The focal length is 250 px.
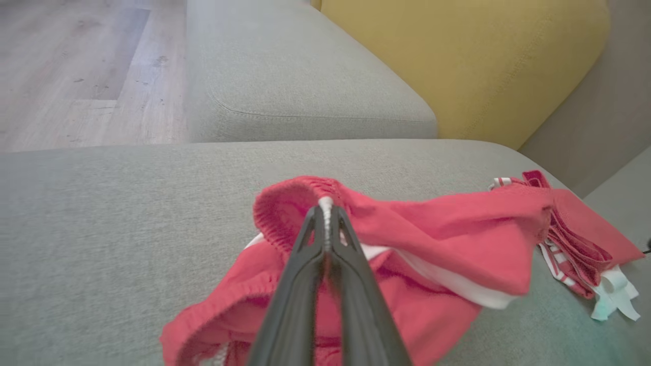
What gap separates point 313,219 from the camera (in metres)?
0.093

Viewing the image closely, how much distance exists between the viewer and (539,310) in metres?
0.216

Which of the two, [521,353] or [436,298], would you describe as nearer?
[436,298]

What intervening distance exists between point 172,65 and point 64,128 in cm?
57.2

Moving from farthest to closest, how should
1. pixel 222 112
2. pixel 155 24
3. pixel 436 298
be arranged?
pixel 155 24 > pixel 222 112 > pixel 436 298

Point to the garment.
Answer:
[443, 229]

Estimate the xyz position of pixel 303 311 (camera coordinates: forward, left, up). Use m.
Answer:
(0.060, 0.005, -0.029)

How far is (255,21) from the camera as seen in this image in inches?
25.81

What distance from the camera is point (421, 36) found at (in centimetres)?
70.1

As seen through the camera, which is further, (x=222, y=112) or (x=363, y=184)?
(x=222, y=112)

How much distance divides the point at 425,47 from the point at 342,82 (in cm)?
34.5

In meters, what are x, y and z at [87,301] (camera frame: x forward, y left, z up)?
(0.139, 0.139, -0.063)

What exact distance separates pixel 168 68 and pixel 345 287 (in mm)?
1371

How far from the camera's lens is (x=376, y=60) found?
2.414ft

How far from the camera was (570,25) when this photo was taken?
468 mm

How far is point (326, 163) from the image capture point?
0.299 meters

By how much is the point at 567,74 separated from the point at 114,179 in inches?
34.54

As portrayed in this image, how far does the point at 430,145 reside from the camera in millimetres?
432
